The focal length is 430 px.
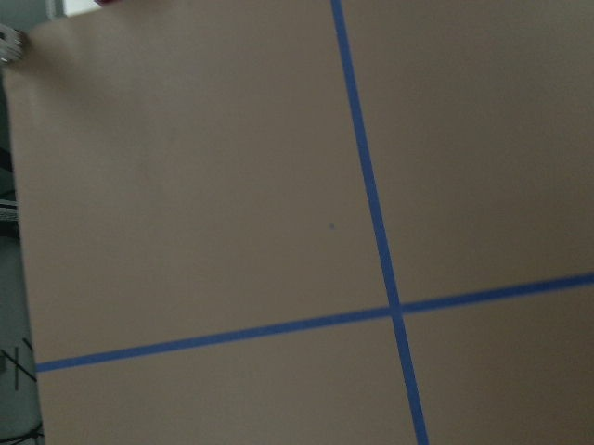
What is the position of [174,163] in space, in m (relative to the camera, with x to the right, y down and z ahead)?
(-0.117, -0.058, 0.413)

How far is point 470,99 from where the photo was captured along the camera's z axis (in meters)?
0.378

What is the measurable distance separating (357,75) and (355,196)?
110mm

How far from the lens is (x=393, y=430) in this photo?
0.385m

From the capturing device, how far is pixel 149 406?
0.414 m

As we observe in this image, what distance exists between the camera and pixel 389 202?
0.387 m

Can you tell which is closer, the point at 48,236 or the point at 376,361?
the point at 376,361

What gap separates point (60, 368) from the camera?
0.426 meters

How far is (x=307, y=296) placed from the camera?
39.6cm

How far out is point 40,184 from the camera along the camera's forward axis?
431mm

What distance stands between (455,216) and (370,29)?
0.185 m

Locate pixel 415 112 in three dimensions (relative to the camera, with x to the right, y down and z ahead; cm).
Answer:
(10.5, -10.0, 38.4)

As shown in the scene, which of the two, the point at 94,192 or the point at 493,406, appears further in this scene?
the point at 94,192

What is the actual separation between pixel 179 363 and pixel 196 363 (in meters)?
0.017

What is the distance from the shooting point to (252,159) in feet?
1.323

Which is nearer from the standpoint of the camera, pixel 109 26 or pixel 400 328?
pixel 400 328

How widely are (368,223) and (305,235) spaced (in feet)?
0.188

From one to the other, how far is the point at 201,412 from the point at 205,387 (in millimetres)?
23

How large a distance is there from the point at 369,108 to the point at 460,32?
10.2 cm

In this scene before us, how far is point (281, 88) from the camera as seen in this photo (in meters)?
0.400

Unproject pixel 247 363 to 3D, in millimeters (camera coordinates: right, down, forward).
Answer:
(-46, 131, 402)
